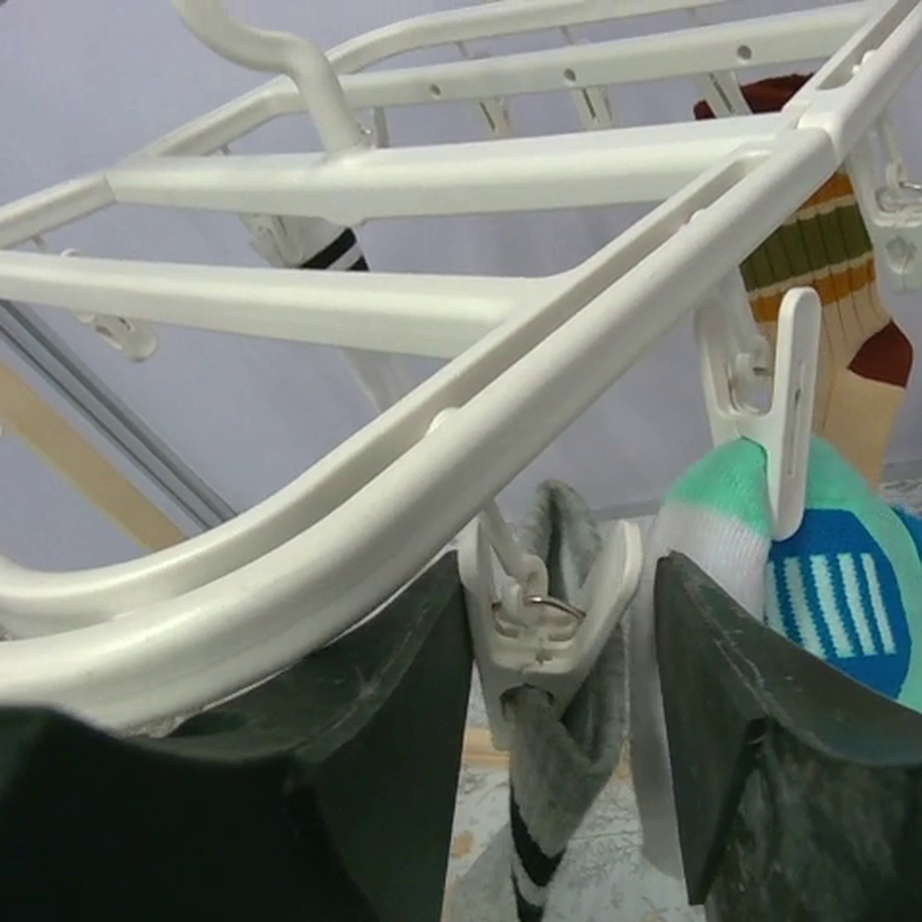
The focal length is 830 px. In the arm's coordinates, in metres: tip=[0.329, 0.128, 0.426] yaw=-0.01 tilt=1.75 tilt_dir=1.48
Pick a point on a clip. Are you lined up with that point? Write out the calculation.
Clip: at (554, 606)
Spot straight below the gripper: (564, 572)
Error right in the picture ≈ -0.001 m
Error up in the picture ≈ -0.010 m
Picture right, in the arm's axes = (cos(yaw), sin(yaw)) = (cos(-0.01), sin(-0.01)) = (1.000, -0.010)
Picture up, in the arm's axes = (-sin(yaw), cos(yaw)) = (0.010, 1.000)
Move = error right · picture right + error up · picture up = -0.001 · (1.000, -0.010) + (-0.010) · (0.010, 1.000) = (-0.001, -0.010) m
Target = tip + move = (0.329, 0.128) + (-0.001, -0.010) = (0.328, 0.118) m
Length of the move = √((-0.001)² + (-0.010)²) = 0.010 m
Lined up (within 0.02 m)? 0.010 < 0.02, so yes
